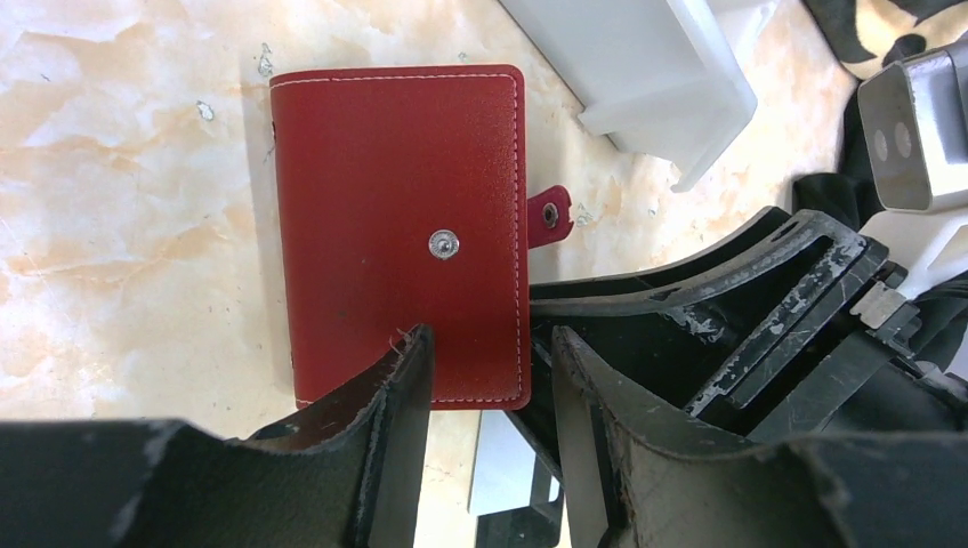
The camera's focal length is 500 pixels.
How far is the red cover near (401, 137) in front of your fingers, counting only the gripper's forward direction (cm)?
4.4 cm more.

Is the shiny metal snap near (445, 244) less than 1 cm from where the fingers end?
No

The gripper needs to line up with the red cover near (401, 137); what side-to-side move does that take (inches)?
Best guess: 1.1 in to the left.

